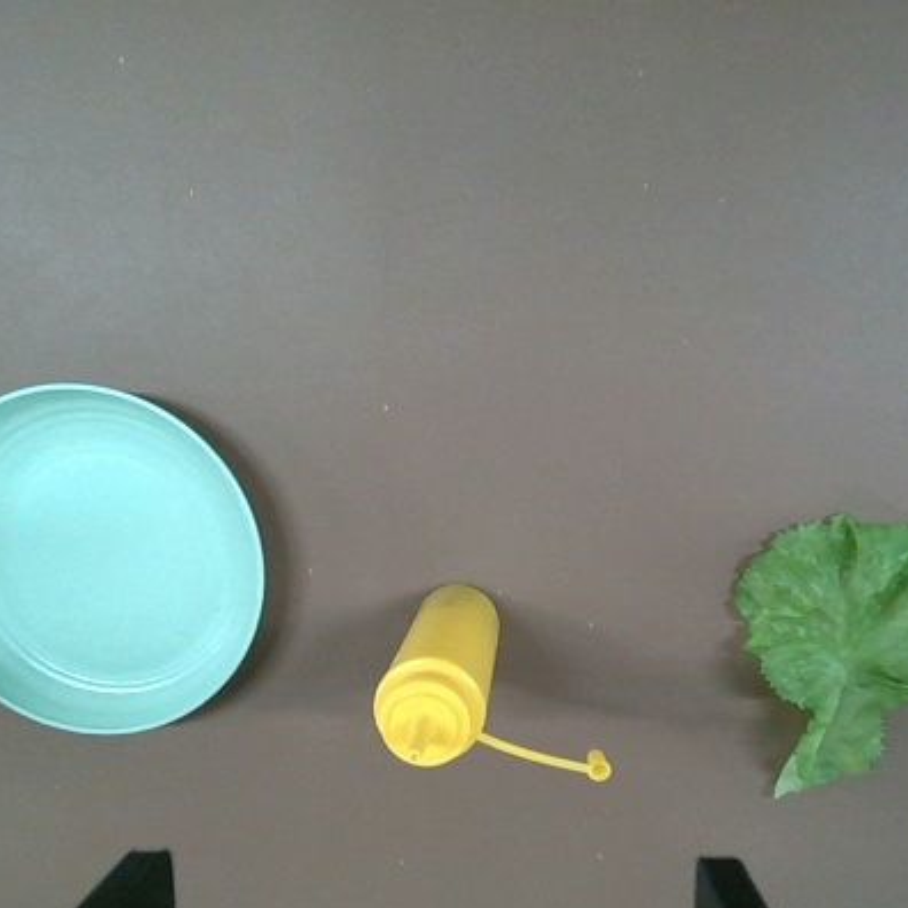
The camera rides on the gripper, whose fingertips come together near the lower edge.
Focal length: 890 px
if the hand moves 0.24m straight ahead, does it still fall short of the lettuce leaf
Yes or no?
Yes
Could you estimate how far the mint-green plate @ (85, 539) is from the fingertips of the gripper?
0.412m
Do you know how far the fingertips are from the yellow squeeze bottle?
0.199m
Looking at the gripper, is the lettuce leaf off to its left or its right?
Right
